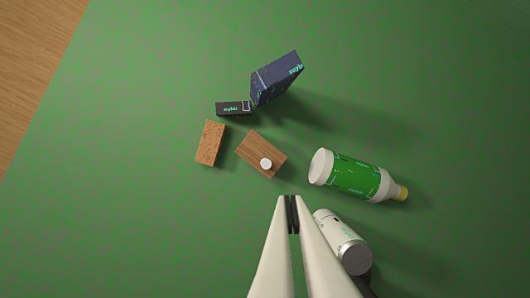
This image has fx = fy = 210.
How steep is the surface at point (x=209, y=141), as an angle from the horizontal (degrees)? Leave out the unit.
0

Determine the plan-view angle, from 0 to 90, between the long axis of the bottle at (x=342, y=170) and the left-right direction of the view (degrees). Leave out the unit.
19

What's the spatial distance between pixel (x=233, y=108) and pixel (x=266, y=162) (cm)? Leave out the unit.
10.7

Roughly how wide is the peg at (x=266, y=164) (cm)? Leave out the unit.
1.8

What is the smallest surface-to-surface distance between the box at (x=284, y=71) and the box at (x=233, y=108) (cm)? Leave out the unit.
0.5

